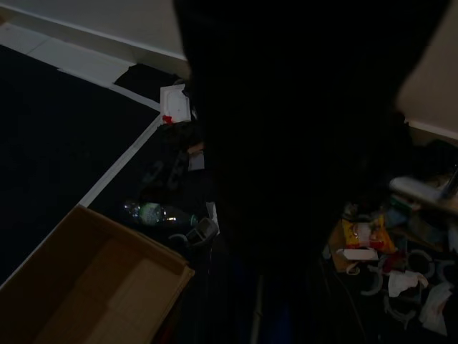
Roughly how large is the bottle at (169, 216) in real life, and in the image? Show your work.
True size ≈ 19.7 cm
Opposite edges: (122, 210), (197, 220)
Apparent size = sqrt((197 - 122)^2 + (220 - 210)^2) = 76 px
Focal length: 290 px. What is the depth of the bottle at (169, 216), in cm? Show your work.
Distance from the camera = focal length * true size / apparent size = 290 * 19.7 / 76 = 75.2 cm
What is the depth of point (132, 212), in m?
0.73
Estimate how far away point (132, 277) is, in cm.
66.0
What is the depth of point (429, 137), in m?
0.75
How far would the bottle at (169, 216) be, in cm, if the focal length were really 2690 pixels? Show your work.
Distance from the camera = focal length * true size / apparent size = 2690 * 19.7 / 76 = 697.3 cm
